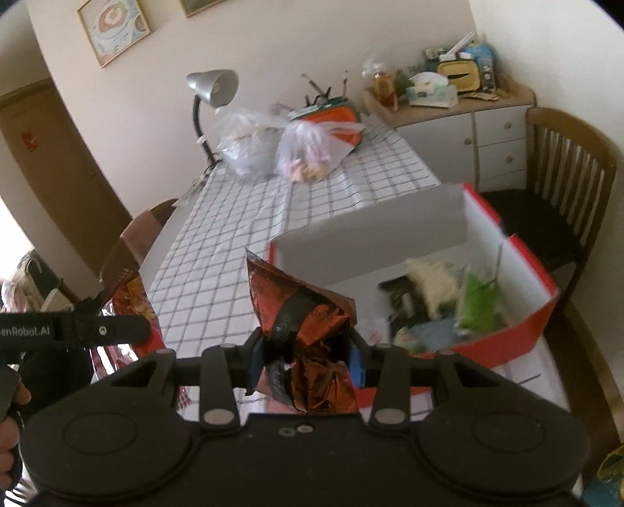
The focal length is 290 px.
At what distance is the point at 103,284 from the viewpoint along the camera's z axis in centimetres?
78.7

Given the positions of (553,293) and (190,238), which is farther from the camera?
(190,238)

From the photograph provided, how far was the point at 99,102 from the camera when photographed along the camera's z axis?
2.949 ft

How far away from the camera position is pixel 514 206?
824 mm

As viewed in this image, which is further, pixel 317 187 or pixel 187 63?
pixel 187 63

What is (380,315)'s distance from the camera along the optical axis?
0.37 metres

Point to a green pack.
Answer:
(480,300)

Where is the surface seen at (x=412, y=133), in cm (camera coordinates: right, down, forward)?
(32.7, -40.9, 79.1)

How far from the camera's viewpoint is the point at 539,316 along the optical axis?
0.19 m

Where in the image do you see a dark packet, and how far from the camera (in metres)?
(402, 300), 0.332 metres

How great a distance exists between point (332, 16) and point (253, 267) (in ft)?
3.71

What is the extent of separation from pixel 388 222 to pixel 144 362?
346mm

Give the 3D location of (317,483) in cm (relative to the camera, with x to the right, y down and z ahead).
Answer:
(0.2, 3.7, 3.9)

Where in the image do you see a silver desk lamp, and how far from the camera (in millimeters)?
(213, 88), 717 millimeters

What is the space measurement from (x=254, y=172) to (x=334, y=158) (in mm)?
269

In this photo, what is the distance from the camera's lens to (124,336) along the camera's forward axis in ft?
0.49

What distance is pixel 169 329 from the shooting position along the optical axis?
1.613 feet

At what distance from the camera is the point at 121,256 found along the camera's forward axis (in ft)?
2.89

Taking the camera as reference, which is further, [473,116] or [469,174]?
[469,174]

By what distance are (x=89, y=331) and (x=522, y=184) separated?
1269 millimetres
